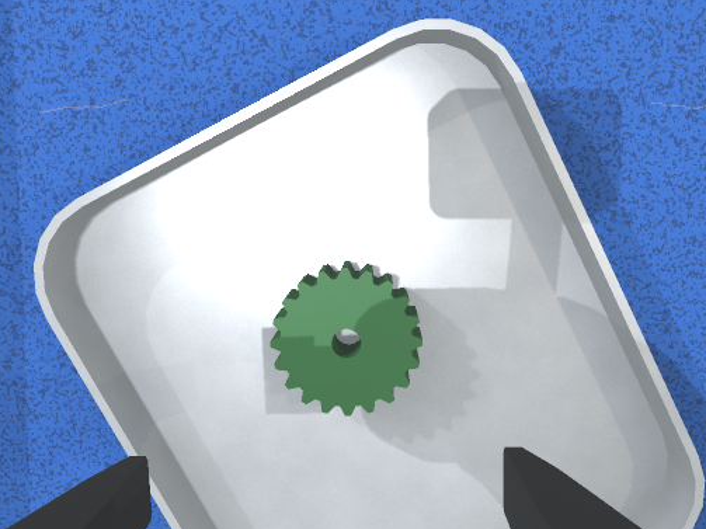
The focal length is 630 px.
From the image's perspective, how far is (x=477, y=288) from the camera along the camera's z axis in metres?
0.243

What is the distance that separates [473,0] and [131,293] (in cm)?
17.1

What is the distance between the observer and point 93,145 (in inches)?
9.64

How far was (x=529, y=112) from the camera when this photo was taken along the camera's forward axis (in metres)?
0.211

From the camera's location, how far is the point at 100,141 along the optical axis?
245mm

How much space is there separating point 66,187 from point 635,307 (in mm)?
227

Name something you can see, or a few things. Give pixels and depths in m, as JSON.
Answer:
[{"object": "gear", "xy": [341, 361], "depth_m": 0.231}, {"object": "tray", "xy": [483, 281], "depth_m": 0.243}]

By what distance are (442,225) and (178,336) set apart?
11.2cm

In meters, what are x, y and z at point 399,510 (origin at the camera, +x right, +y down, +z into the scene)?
(0.019, 0.101, 0.258)

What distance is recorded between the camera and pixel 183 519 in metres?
0.243

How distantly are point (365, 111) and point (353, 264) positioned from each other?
5.8cm

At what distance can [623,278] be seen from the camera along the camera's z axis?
9.58 inches

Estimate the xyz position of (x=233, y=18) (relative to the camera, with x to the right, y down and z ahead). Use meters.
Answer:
(-0.044, -0.091, 0.236)

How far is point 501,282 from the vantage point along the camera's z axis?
0.243 metres

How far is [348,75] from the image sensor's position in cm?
23.2
